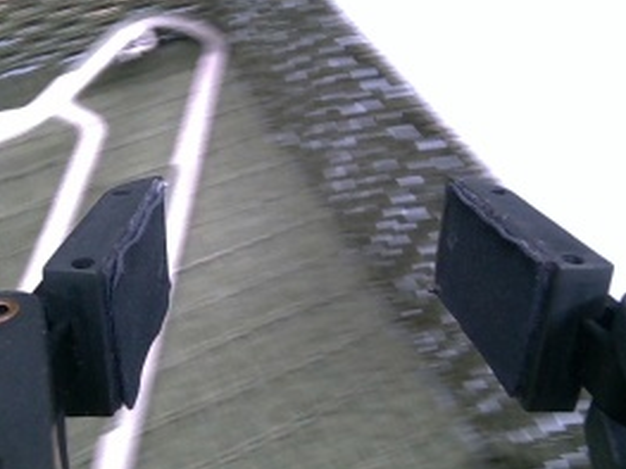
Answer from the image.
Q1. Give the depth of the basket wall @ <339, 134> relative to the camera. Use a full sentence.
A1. Looking through the camera, the basket wall @ <339, 134> is about 0.269 m away.

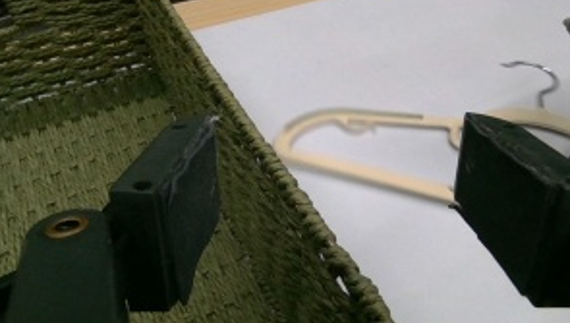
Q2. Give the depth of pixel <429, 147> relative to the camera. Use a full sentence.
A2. Looking through the camera, pixel <429, 147> is about 0.333 m away.

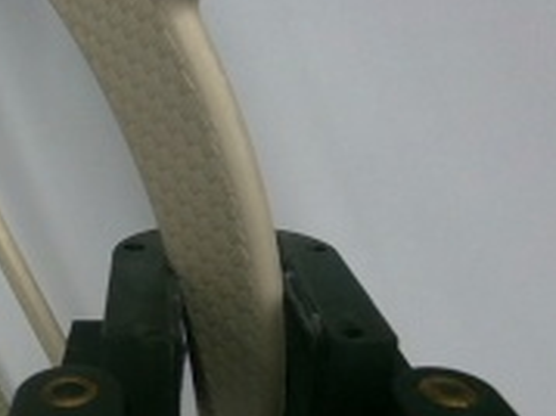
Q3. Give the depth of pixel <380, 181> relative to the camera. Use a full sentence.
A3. Looking through the camera, pixel <380, 181> is about 0.241 m away.

